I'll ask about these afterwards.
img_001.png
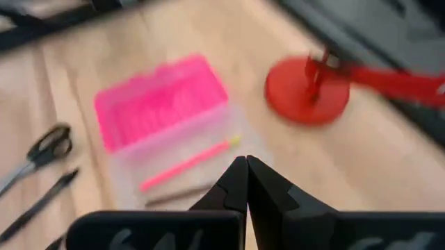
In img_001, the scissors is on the left.
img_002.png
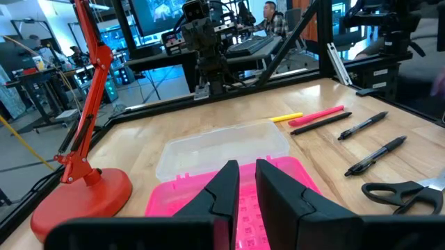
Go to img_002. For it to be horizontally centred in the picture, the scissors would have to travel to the left.
